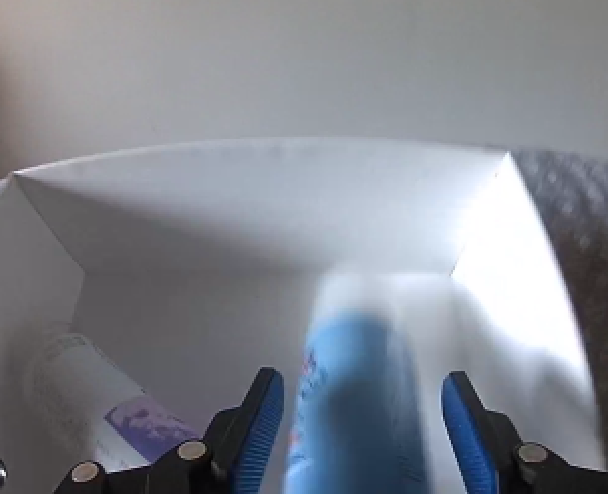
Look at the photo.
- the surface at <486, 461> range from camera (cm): 6.7
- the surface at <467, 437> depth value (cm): 8.3
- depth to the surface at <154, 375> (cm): 23.6
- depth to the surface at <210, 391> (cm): 22.8
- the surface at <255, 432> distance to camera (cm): 8.6
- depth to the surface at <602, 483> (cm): 5.2
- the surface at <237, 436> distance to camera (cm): 8.1
